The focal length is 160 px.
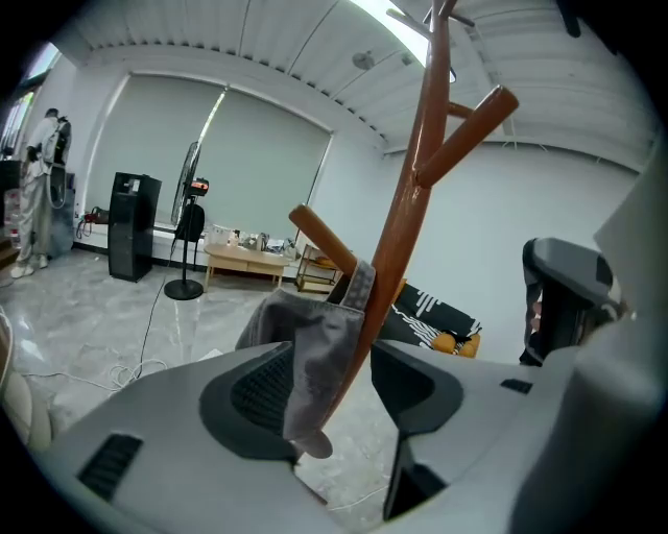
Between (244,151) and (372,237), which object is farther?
(372,237)

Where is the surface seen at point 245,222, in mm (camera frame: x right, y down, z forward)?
(-1265, -618, 2014)

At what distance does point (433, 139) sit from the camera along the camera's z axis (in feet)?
0.37

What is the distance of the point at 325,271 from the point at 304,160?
1.78 m

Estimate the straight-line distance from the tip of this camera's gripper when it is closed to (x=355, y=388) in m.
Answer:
1.15

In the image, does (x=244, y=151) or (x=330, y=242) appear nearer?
(x=330, y=242)

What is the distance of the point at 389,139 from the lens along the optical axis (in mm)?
2274

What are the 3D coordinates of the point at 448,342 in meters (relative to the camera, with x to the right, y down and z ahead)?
(0.950, 0.645, 1.083)

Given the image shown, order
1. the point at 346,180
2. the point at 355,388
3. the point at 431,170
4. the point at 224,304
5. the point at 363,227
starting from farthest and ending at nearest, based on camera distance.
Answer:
1. the point at 363,227
2. the point at 346,180
3. the point at 224,304
4. the point at 355,388
5. the point at 431,170

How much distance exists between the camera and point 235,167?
1.69 meters

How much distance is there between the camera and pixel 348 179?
7.928ft

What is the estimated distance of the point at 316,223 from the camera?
0.12 meters

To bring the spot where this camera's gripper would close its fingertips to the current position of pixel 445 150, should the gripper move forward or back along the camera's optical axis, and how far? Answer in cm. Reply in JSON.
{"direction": "back", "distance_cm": 2.5}

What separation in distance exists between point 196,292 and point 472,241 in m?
2.98

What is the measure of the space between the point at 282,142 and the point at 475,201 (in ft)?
8.69

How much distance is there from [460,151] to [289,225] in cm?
249.3

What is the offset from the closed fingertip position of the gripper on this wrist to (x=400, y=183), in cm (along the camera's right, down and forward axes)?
(5.1, -13.0, 1.9)

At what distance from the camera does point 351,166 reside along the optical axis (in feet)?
7.74

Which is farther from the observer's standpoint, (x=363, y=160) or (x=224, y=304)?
(x=363, y=160)

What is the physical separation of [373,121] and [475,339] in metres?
3.19

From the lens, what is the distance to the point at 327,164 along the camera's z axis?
2.17 meters

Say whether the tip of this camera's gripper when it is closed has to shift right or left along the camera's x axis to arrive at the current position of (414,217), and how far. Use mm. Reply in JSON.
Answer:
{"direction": "right", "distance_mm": 60}

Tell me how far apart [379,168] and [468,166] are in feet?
5.17

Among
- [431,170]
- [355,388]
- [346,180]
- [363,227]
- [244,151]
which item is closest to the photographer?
[431,170]

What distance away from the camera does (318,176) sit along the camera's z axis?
2.25 meters

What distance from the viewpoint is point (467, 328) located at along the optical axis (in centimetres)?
127.5

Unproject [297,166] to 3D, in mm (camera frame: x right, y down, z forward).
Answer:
(-561, -1508, 2107)
